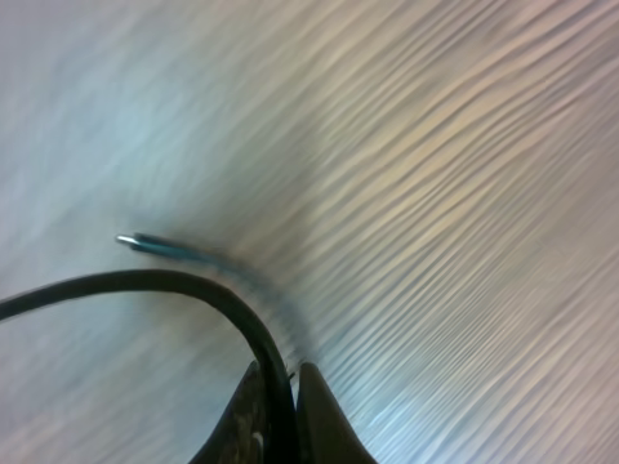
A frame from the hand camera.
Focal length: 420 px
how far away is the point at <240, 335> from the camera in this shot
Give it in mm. Estimated at 225 mm.
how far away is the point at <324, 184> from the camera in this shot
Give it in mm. Estimated at 234 mm.
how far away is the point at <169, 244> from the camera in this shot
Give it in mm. Estimated at 214 mm.
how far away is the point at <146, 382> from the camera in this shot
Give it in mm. Estimated at 214 mm.
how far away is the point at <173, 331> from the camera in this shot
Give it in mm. Estimated at 216 mm.
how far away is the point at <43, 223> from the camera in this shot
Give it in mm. Estimated at 198 mm.
